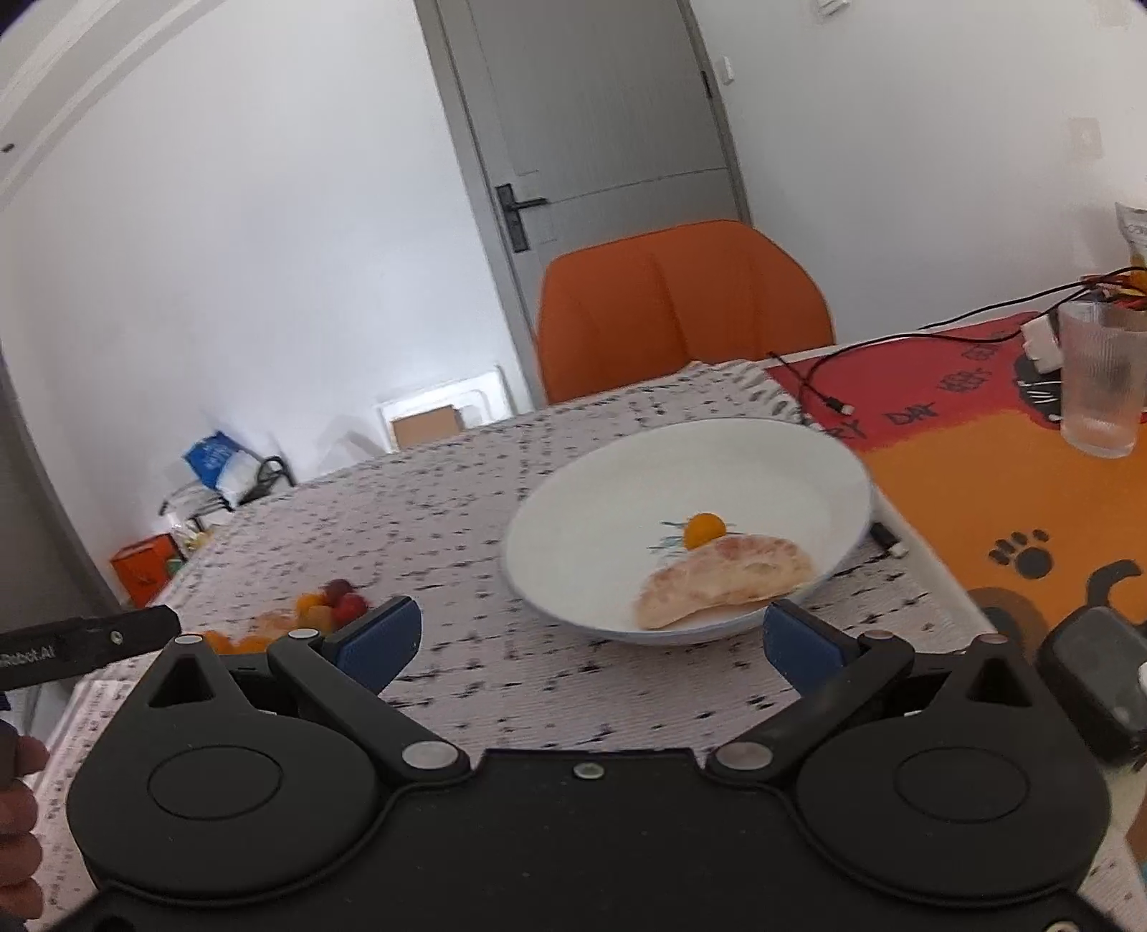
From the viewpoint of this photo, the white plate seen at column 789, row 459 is 31.5 centimetres away.
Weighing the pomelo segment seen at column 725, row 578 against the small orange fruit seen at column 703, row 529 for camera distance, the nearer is the pomelo segment.
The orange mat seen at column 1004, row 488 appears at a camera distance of 26.7 centimetres.
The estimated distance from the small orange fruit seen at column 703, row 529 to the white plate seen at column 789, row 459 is 7.6 centimetres.
